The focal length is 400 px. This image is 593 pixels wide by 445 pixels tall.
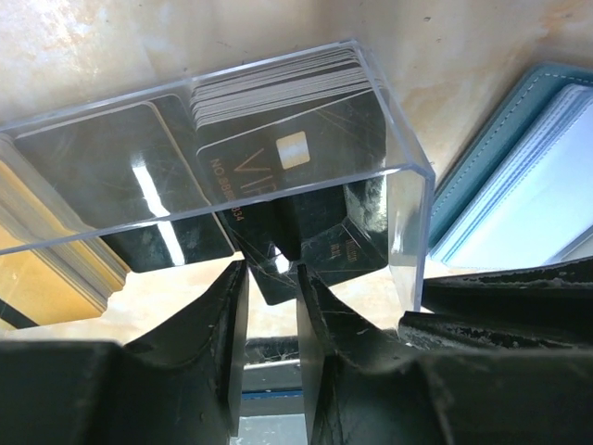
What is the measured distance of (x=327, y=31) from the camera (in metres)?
0.123

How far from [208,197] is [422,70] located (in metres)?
0.083

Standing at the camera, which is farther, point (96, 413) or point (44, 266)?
point (44, 266)

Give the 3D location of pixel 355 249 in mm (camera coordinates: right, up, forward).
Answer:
(21, -10, 145)

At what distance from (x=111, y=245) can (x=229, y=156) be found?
9.6cm

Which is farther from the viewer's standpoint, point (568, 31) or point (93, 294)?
point (93, 294)

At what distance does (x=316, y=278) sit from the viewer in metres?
0.126

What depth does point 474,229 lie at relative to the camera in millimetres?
184

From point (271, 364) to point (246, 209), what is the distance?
22.1 cm

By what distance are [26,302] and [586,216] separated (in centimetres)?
25.3

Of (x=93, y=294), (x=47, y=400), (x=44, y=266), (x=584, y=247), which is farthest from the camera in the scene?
(x=584, y=247)

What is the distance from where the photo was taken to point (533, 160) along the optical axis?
0.155 m

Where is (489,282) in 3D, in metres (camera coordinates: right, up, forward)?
(0.052, -0.016, 0.112)

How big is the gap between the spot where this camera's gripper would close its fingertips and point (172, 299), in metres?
0.106

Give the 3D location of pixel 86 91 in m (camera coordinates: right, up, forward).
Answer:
(-0.070, 0.044, 0.129)

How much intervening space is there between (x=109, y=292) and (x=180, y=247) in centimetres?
3.9

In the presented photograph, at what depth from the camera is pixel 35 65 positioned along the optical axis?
121 millimetres

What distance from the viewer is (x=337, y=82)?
115 mm

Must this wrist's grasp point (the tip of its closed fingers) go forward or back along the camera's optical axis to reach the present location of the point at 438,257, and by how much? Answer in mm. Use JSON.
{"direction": "forward", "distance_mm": 53}

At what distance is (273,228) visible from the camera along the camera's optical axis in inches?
5.15

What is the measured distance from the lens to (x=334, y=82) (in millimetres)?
115

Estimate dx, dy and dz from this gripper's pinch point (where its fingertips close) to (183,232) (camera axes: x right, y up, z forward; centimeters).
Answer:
(-4.0, 1.5, 2.5)

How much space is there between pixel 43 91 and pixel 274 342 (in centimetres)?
21.5

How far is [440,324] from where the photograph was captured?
112 mm

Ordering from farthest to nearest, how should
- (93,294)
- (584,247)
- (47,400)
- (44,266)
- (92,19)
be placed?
(584,247), (93,294), (44,266), (92,19), (47,400)

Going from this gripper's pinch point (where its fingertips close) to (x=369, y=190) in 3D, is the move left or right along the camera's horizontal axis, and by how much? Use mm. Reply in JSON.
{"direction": "right", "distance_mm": 32}
